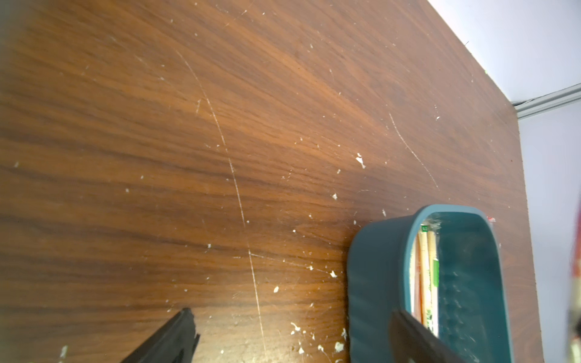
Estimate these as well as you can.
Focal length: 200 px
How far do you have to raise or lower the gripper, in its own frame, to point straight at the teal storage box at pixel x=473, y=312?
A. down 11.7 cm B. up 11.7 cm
A

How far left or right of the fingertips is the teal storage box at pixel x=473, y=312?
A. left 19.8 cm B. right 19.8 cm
B

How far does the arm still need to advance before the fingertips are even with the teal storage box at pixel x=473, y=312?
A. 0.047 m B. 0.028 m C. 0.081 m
C

